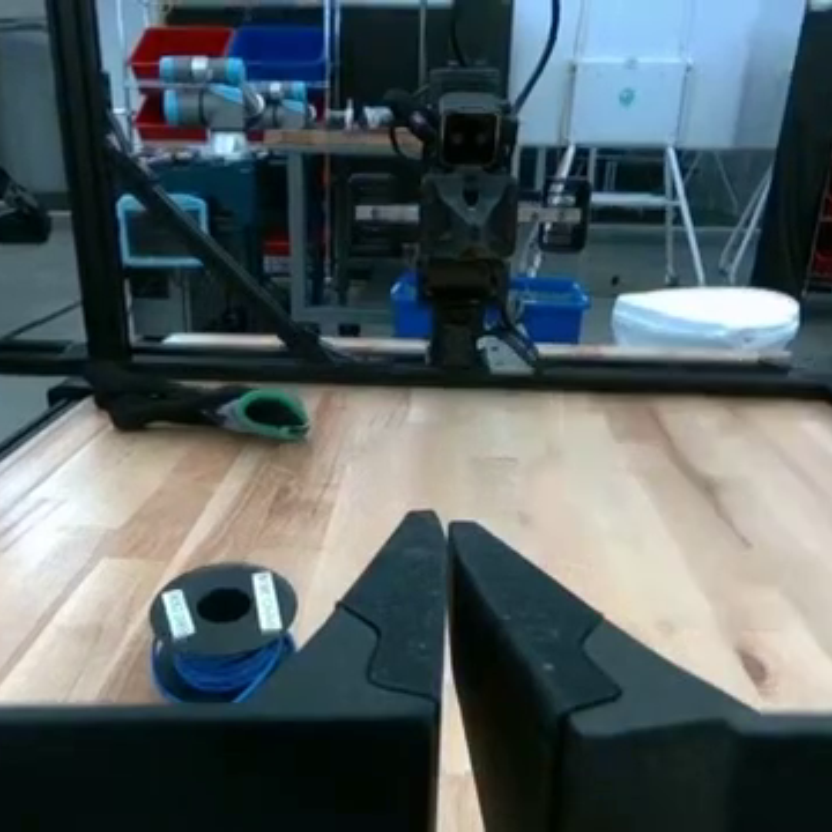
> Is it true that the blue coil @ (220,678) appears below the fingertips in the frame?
Yes.
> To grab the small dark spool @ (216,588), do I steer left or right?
Confirmed: left.
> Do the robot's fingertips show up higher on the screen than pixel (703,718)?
Yes.
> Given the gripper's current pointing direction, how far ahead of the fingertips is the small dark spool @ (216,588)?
8.2 in or so.
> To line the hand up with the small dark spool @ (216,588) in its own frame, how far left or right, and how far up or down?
You'd move 3.4 in left and 5.7 in down.
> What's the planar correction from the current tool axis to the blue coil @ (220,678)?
You'd move 3.1 in left and 6.4 in down.
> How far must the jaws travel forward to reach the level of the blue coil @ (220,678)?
Roughly 6.6 in ahead of the tips.
